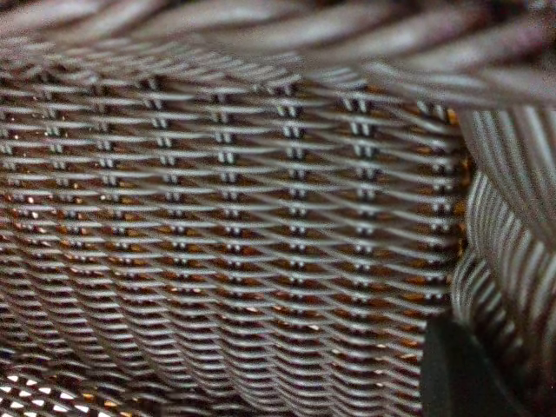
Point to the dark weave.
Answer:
(226, 217)

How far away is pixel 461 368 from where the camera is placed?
99mm

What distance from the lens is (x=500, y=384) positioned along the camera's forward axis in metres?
0.093

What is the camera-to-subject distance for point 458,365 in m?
0.100
